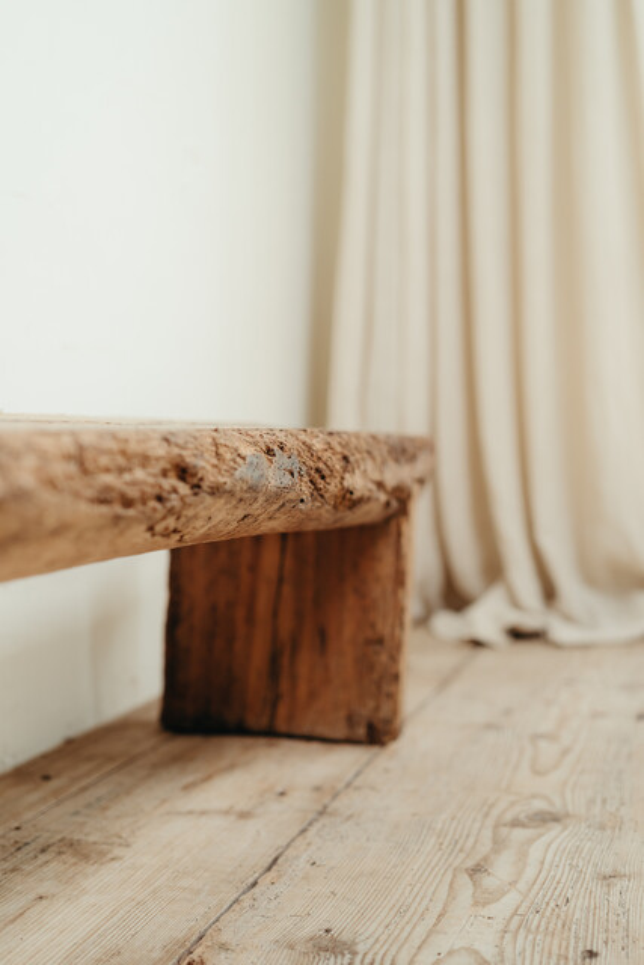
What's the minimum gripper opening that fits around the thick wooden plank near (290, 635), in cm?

Approximately 26.0cm.

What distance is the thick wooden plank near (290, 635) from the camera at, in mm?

Approximately 1528mm.

